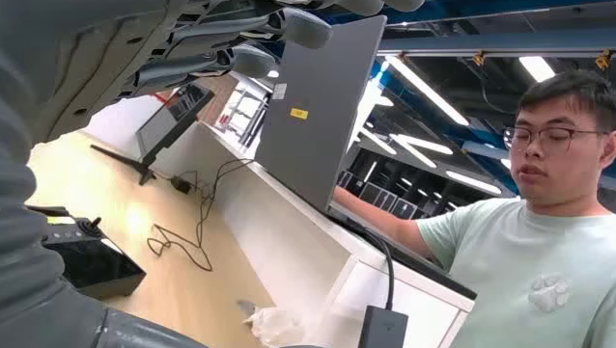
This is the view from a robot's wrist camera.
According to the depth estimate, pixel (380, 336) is 44.2 centimeters from the camera.
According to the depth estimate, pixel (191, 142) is 164.1 centimeters from the camera.
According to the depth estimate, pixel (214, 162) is 166.7 centimeters from the camera.
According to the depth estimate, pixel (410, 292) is 50.5 centimeters from the camera.
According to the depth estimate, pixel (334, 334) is 47.8 centimeters from the camera.
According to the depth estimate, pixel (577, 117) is 63.4 centimeters from the camera.
